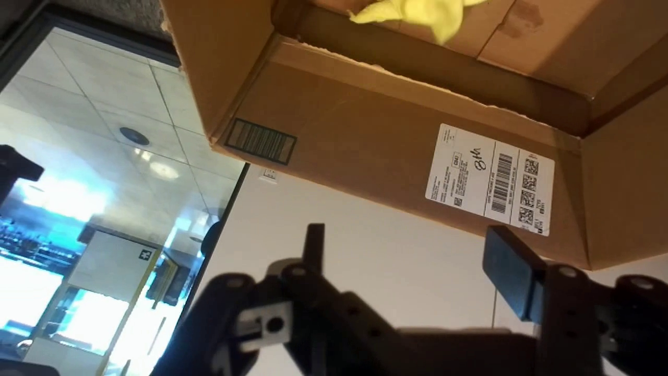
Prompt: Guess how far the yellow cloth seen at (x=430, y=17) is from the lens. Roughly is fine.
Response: Roughly 0.43 metres.

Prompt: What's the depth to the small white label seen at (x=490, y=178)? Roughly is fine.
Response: Roughly 0.45 metres.

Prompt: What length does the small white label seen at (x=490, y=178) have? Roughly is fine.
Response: Roughly 0.15 metres.

